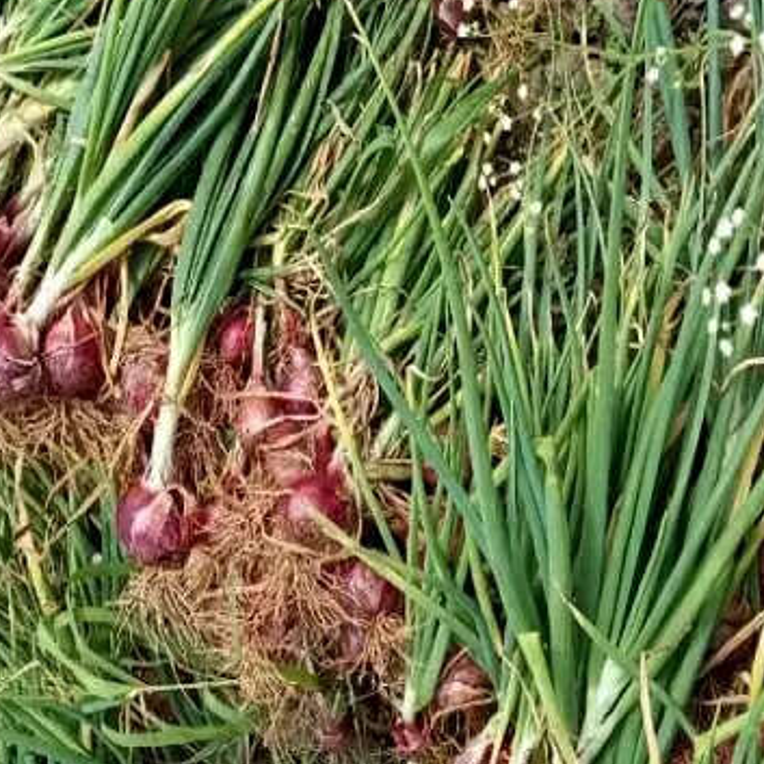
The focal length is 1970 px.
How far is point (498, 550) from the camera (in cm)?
92.5
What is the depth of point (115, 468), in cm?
105.9
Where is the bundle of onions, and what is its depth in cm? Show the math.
Position in the image: (208, 282)
Opposite edges: (174, 559), (291, 31)
Span in the image = √((291 - 174)² + (559 - 31)²) = 541 px
Physical span ≈ 28.5 cm
Depth = focal length · physical span / span in the image = 1970 · 28.5 / 541 = 103.8 cm
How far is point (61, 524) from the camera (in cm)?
110.9
